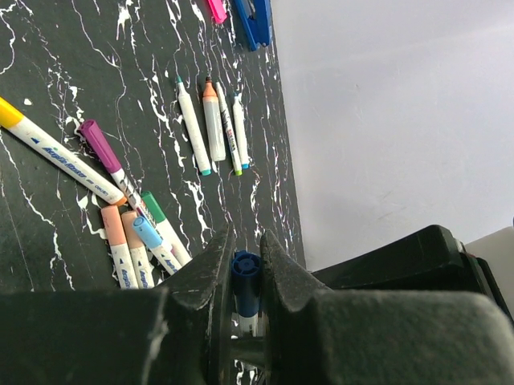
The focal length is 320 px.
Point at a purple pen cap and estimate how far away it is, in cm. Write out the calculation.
Position in the image: (90, 128)
Endpoints: (85, 121), (116, 170)
Span in the image = sqrt((116 - 85)^2 + (170 - 121)^2) = 58 px
Real span ≈ 4.2 cm
Distance = focal length * real span / span in the image = 320 * 4.2 / 58 = 23.2 cm
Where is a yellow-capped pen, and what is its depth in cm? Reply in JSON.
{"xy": [13, 115], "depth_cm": 17.8}
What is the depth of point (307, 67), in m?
0.702
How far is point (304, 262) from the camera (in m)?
0.771
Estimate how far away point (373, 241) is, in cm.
73.1
